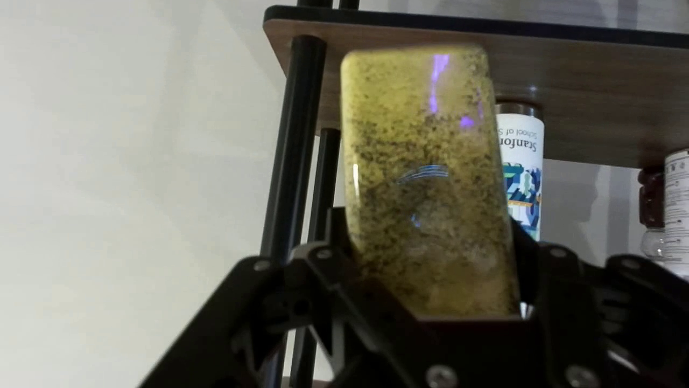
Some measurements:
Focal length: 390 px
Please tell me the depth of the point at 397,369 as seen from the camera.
0.07 m

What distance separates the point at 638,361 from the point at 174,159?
0.70 m

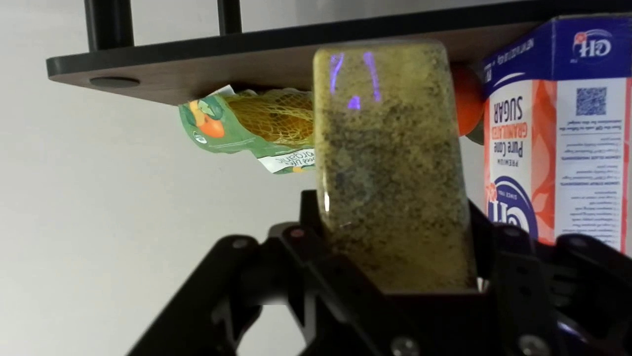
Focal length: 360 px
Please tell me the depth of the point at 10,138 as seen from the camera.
0.71 m

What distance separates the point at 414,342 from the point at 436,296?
0.03 m

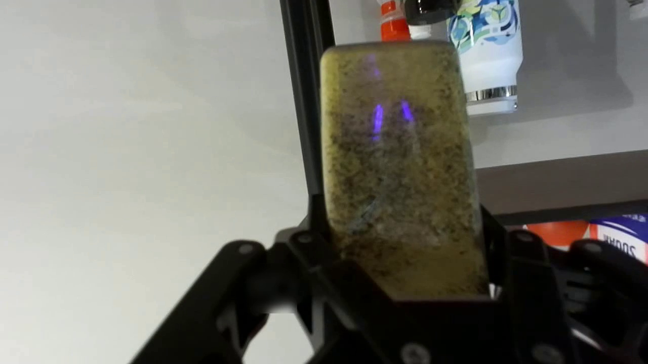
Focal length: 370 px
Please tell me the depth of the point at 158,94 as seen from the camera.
0.75 m

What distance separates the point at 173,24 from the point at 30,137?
0.40 m

